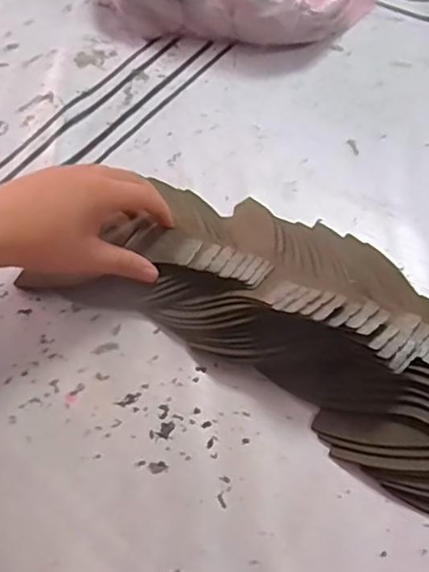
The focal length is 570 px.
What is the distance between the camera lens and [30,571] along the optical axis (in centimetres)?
35.1

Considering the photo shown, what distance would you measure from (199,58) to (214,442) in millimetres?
443

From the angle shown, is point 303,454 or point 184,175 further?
point 184,175

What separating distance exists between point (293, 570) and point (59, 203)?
27.6 cm

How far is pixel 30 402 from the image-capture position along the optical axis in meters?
0.415

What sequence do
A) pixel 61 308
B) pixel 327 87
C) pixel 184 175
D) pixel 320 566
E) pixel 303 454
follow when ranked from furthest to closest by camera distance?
pixel 327 87 → pixel 184 175 → pixel 61 308 → pixel 303 454 → pixel 320 566

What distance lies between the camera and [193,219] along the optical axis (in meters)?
0.480

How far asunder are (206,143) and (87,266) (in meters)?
0.213

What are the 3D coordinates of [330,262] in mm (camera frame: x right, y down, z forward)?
(88, -18, 437)

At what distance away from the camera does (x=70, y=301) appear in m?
0.467

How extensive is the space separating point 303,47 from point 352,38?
0.194 ft

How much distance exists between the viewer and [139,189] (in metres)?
0.429

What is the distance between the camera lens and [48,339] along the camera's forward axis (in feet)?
1.467

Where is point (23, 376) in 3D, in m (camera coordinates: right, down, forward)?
(-0.143, 0.068, 0.425)

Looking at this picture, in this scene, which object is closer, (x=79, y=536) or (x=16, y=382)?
(x=79, y=536)

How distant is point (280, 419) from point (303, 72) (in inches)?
15.71

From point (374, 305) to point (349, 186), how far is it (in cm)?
18.9

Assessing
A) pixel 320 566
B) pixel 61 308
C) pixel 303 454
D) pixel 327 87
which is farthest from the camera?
pixel 327 87

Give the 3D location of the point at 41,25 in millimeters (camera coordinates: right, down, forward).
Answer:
(-212, -319, 703)

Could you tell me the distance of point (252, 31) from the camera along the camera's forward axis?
632 millimetres

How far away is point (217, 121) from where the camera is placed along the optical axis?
1.916ft

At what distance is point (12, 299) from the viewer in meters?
0.469

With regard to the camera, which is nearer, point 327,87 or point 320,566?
point 320,566
